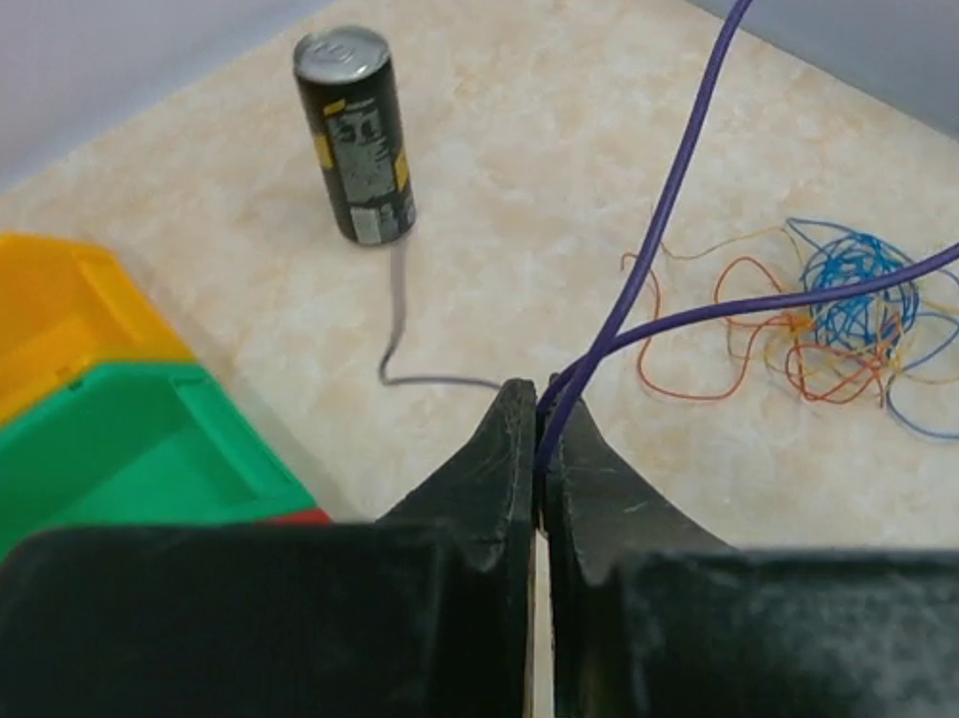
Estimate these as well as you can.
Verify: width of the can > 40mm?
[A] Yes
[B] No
A
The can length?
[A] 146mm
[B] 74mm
A
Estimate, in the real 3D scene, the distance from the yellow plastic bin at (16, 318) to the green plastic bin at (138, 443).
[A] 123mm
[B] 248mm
A
